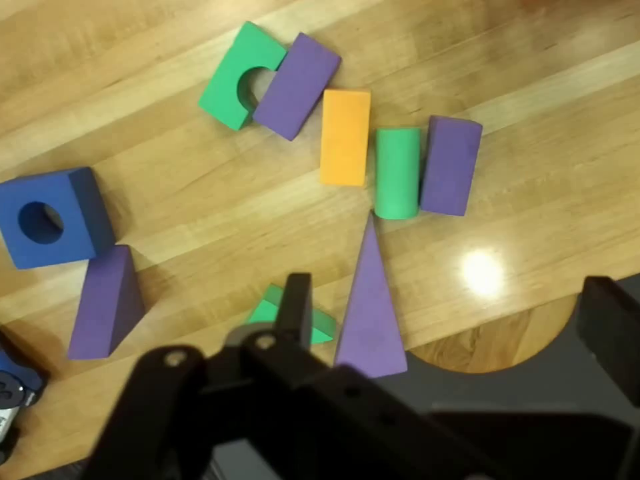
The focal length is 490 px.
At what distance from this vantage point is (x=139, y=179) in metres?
0.46

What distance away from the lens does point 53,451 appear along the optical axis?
1.873 ft

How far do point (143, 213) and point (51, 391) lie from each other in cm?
23.3

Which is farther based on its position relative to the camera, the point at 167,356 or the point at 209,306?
the point at 209,306

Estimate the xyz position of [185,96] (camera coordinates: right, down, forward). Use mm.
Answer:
(-115, -124, 434)

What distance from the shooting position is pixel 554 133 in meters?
0.41

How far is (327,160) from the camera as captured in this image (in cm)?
39.2

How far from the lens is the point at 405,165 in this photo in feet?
1.27

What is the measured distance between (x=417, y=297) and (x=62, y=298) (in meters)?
0.35

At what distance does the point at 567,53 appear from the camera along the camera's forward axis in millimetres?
386

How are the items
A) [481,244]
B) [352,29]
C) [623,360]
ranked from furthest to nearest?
[481,244] → [352,29] → [623,360]

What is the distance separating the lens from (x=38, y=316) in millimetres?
514

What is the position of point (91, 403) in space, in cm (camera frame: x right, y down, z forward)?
(-24.3, 17.5, 54.3)

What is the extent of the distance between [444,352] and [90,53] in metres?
0.66

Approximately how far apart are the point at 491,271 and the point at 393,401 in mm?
392

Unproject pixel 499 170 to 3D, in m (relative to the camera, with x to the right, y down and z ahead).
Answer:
(0.157, -0.061, 0.419)

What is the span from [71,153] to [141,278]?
0.13m

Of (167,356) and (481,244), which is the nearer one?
(167,356)

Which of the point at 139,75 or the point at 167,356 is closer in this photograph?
the point at 167,356

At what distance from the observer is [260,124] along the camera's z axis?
1.410ft

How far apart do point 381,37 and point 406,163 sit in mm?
108

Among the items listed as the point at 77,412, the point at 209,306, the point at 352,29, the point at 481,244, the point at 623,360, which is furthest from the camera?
the point at 77,412

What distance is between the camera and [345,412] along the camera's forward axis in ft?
0.27
